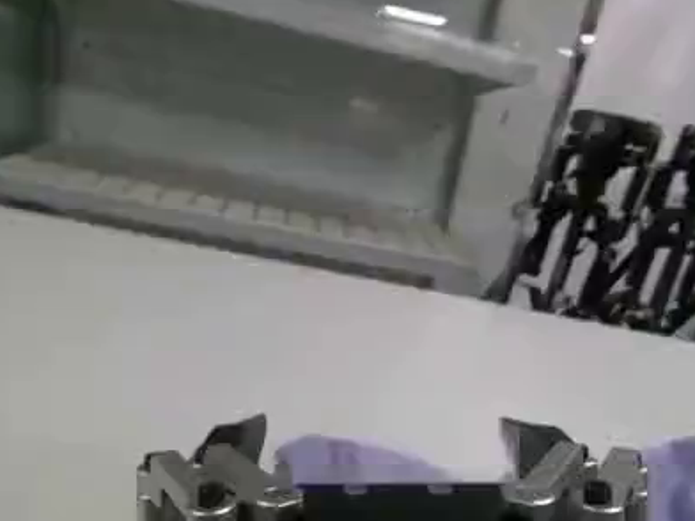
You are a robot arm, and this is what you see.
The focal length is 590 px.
How much is the distance from the spot at (x=428, y=357) to the spot at (x=64, y=348) in centimetres?
Answer:
28.0
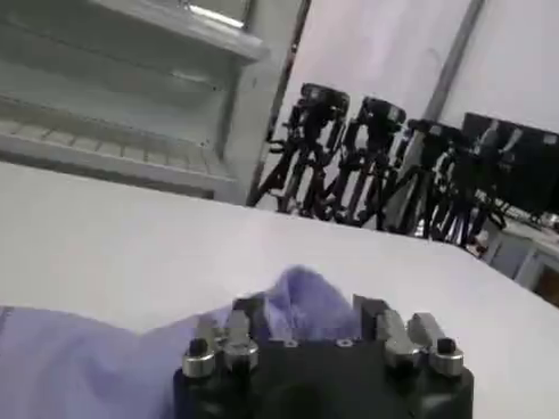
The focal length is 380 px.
How much is the distance from the spot at (x=503, y=148) to the spot at (x=484, y=251) in centimetres?
Answer:
55.1
